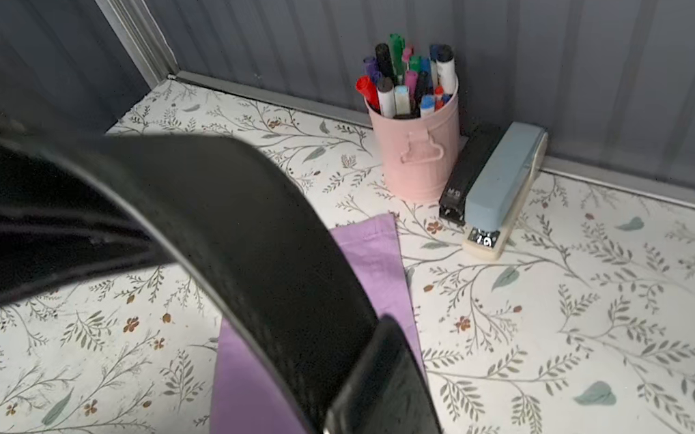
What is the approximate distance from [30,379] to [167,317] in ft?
0.47

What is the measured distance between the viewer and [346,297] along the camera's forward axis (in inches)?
4.08

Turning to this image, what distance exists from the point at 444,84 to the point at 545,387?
0.868 feet

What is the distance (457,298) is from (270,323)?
368 millimetres

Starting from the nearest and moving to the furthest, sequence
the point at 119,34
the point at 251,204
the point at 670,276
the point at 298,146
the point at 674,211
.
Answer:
the point at 251,204 < the point at 670,276 < the point at 674,211 < the point at 298,146 < the point at 119,34

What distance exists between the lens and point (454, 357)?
0.40m

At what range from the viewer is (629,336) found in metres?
0.37

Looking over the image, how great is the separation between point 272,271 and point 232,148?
0.04 m

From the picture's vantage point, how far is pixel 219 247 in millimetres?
87

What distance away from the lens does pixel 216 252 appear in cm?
8.6

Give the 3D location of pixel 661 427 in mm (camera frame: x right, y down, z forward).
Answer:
(237, 148, 329)

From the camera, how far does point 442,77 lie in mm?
424

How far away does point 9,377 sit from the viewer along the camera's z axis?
0.50 m

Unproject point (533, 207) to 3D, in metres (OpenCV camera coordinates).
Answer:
(0.196, -0.009, 0.467)

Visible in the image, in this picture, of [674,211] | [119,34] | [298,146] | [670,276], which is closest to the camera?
[670,276]

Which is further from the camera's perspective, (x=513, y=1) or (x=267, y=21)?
(x=267, y=21)

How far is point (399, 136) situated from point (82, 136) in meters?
0.35

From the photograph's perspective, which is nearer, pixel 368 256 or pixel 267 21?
pixel 368 256

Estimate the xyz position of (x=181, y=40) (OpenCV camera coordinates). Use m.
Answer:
(-0.265, -0.266, 0.762)

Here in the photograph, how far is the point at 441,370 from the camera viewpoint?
1.296 ft

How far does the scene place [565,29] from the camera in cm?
41.1

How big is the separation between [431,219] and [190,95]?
0.46 m

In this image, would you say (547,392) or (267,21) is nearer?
(547,392)
